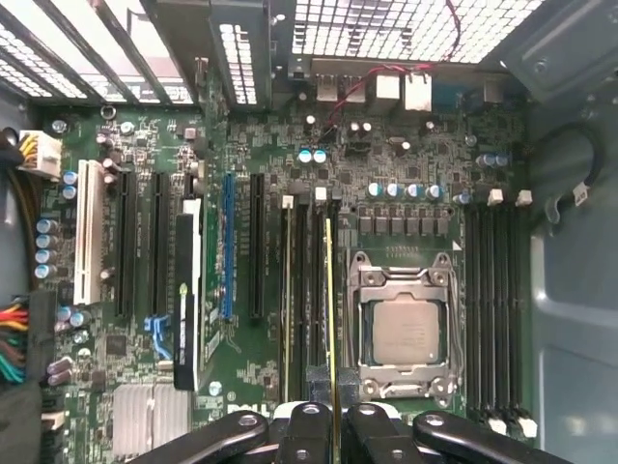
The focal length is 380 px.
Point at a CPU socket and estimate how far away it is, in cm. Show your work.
Location: (408, 352)
Opposite edges: (405, 268), (405, 397)
Size in pixels = 397 − 268 = 129 px
Real size ≈ 8.4 cm
Depth = focal length × real size ÷ size in pixels = 380 × 8.4 ÷ 129 = 24.7 cm
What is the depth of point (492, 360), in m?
0.254
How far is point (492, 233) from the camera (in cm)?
26.1
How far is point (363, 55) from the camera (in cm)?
21.8
